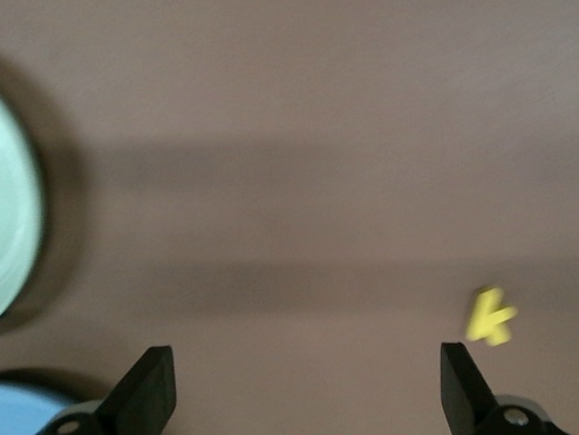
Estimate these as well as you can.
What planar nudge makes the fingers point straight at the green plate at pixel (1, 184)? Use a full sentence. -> For a straight-on approach to the green plate, shift the end effector 19.8 cm left and 4.7 cm up.
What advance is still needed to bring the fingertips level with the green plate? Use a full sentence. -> Ignoring sideways offset, the green plate is ahead of the fingertips along the tool axis by 12.3 cm.
